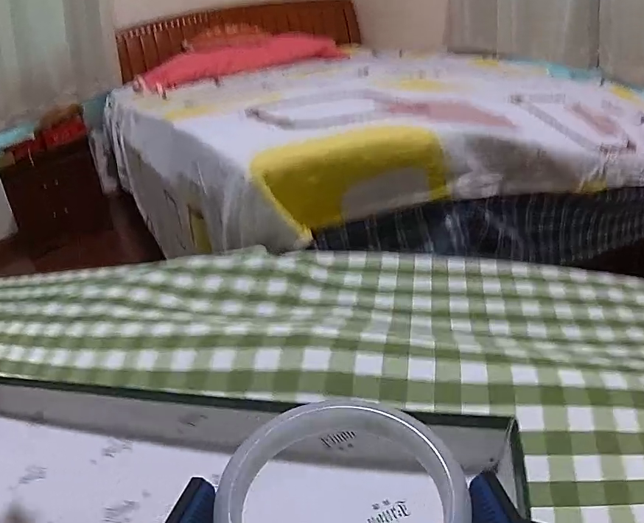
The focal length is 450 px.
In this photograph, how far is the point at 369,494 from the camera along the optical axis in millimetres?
177

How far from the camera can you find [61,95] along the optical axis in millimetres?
1894

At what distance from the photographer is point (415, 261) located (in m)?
0.391

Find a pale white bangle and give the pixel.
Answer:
(236, 500)

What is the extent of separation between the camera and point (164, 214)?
3.012ft

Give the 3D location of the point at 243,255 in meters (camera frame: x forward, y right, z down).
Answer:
(0.407, -0.071, -0.007)

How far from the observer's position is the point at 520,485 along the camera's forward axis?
0.145m

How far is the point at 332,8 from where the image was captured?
96.70 inches

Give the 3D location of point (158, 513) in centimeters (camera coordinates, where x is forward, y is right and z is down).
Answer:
(17.7, -7.9, 11.3)

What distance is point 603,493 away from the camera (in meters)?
0.160

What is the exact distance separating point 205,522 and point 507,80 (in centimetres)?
120.7

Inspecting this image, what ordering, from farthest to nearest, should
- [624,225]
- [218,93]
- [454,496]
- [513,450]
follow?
[218,93], [624,225], [513,450], [454,496]

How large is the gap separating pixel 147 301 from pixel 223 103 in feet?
1.866

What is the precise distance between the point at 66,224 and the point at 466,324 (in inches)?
80.79

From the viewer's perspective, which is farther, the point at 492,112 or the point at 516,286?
the point at 492,112

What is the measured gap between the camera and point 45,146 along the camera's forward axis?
1.747 m

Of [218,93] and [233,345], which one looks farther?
[218,93]

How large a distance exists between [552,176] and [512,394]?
48.4 centimetres
